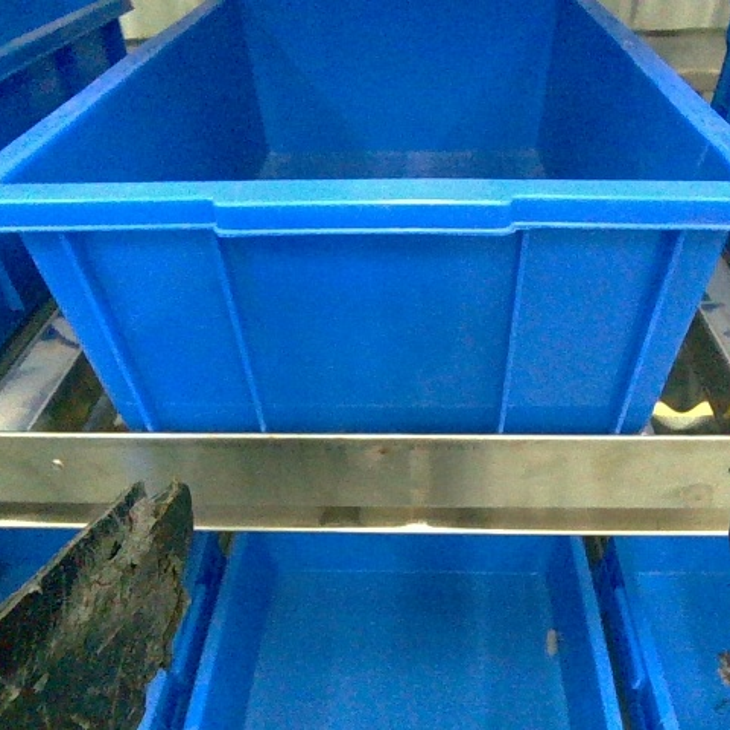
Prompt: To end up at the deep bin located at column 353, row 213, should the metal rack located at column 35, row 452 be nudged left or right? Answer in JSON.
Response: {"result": "right"}

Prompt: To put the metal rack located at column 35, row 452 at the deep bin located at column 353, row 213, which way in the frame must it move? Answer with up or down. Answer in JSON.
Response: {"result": "up"}

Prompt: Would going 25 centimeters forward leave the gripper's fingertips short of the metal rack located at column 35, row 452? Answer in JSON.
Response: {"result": false}

